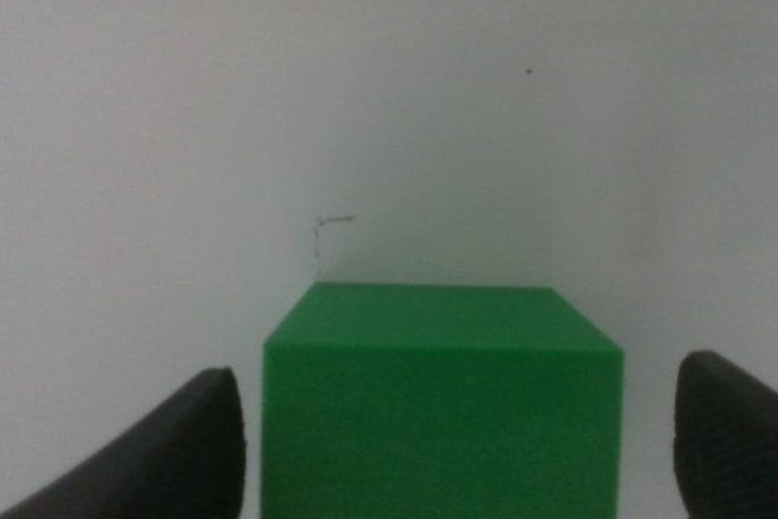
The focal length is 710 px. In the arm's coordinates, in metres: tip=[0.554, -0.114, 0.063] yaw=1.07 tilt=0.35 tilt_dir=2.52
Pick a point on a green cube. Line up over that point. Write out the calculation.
Green cube: at (444, 387)
Spot straight below the gripper: (471, 410)
Error right in the image ≈ -0.005 m
Error up in the image ≈ 0.007 m
Image right, in the arm's axes = (cos(yaw), sin(yaw)) = (cos(1.07), sin(1.07)) = (0.480, 0.877)
Image up, in the arm's axes = (-sin(yaw), cos(yaw)) = (-0.877, 0.480)
Move = error right · image right + error up · image up = -0.005 · (0.480, 0.877) + 0.007 · (-0.877, 0.480) = (-0.009, -0.001) m
New position = tip + move = (0.554, -0.114) + (-0.009, -0.001) = (0.545, -0.115) m
Distance to move = √((-0.009)² + (-0.001)²) = 0.009 m
Already lined up (within 0.02 m)? 0.009 < 0.02, so yes
